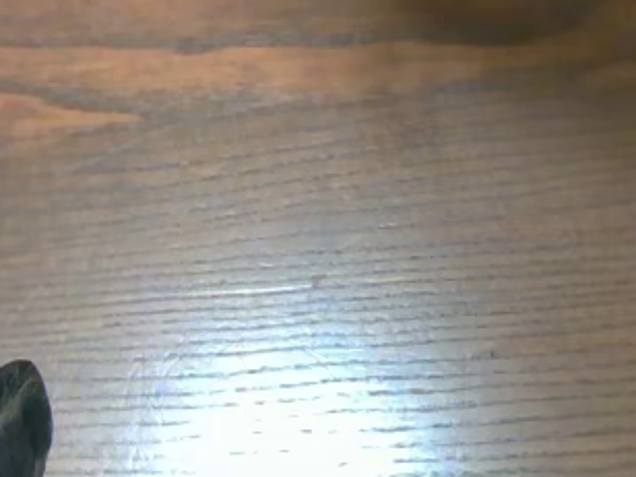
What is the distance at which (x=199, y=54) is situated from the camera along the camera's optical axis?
21.1 cm

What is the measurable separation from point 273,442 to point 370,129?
105mm

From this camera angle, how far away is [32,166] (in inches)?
8.84

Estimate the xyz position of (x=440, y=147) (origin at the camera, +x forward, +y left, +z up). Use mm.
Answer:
(202, -38, 28)

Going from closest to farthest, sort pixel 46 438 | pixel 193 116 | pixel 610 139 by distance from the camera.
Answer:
pixel 46 438
pixel 610 139
pixel 193 116

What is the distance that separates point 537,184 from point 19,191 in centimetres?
16.6

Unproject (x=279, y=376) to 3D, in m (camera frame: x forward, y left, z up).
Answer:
(0.220, 0.012, -0.044)

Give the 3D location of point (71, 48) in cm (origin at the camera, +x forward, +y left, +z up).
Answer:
(21.7, 7.9, 6.1)

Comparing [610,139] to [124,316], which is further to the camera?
[124,316]

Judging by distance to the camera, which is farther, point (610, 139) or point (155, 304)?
point (155, 304)

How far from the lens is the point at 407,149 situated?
0.668 feet

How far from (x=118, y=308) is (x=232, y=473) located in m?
0.07

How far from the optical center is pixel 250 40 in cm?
20.7

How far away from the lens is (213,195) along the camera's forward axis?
0.22 metres

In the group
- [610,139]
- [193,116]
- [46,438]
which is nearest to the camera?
[46,438]

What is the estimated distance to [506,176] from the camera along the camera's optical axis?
0.20 meters

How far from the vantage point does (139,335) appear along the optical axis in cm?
22.6

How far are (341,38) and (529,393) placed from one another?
12.4cm

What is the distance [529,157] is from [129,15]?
0.437 feet

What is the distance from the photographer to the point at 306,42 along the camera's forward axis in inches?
8.06

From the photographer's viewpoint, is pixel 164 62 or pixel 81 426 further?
pixel 81 426

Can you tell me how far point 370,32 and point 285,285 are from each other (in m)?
0.08

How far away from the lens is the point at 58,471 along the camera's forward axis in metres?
0.24
